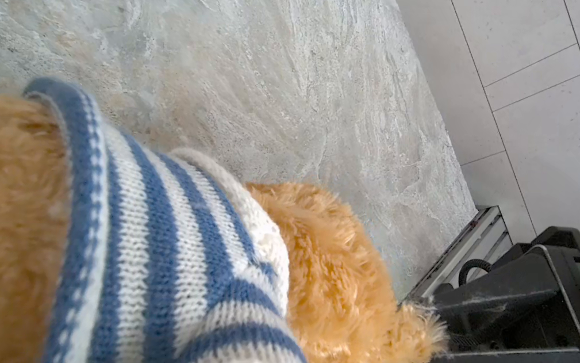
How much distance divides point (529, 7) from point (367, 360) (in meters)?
0.572

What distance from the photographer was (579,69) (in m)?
0.533

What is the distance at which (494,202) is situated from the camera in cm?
65.7

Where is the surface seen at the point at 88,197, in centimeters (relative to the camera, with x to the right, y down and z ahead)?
(-4.8, 0.4, 9.1)

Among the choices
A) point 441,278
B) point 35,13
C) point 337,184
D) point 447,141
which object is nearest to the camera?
point 35,13

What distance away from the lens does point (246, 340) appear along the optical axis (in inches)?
3.58

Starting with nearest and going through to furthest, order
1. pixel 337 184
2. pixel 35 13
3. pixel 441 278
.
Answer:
pixel 35 13
pixel 337 184
pixel 441 278

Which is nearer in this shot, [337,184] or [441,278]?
[337,184]

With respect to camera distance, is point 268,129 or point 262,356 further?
point 268,129

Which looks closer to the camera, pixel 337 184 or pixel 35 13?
pixel 35 13

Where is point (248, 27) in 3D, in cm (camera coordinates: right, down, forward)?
(-4.3, -14.1, 40.4)

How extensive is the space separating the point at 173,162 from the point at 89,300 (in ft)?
0.176

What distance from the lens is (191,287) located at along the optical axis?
3.92 inches

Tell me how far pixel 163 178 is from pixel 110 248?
0.027 metres

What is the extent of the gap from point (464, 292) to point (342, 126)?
29.9 centimetres

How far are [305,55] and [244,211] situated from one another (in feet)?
1.160

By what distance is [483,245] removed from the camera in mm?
595

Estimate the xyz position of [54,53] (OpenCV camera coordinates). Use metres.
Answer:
(-0.168, -0.084, 0.284)

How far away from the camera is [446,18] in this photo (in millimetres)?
621

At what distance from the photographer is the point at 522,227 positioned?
0.640 meters

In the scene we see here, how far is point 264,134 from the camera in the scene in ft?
1.257

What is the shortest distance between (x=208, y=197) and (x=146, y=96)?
229 millimetres

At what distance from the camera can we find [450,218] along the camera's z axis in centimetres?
56.1
